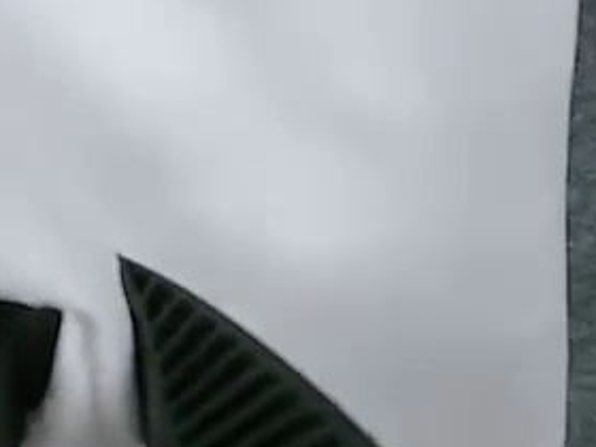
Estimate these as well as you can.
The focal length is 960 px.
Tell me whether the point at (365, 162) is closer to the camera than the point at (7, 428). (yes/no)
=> No
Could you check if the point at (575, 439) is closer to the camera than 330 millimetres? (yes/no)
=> Yes
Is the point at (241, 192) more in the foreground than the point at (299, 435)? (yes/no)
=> No
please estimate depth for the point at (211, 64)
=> 140 millimetres
